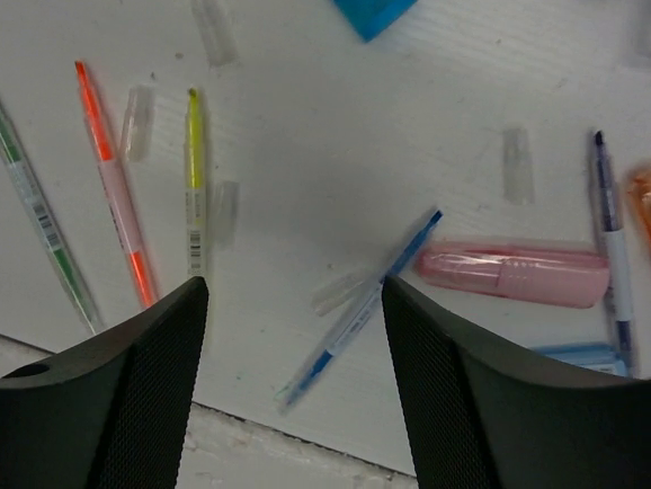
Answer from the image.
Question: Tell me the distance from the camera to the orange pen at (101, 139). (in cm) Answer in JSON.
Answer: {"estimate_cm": 21.2}

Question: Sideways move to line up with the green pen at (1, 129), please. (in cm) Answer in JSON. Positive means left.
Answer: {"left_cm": 14.6}

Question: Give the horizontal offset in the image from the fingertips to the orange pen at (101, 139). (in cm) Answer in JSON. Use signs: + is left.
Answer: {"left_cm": 9.4}

